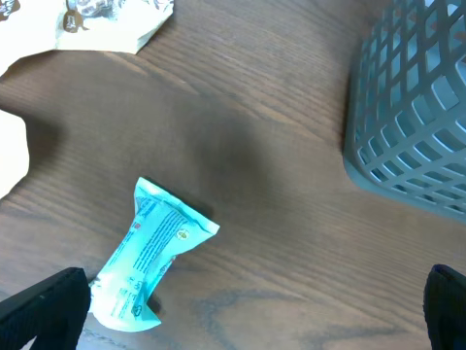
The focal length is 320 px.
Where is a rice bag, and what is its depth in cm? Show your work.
Position in the image: (170, 228)
Endpoints: (103, 324), (180, 201)
Size in pixels = √((180 − 103)² + (324 − 201)²) = 145 px
Physical size ≈ 11.2 cm
Distance from the camera = focal length × physical size ÷ size in pixels = 320 × 11.2 ÷ 145 = 24.7 cm
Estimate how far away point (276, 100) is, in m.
0.39
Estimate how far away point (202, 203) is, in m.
0.32
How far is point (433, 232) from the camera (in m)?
0.37
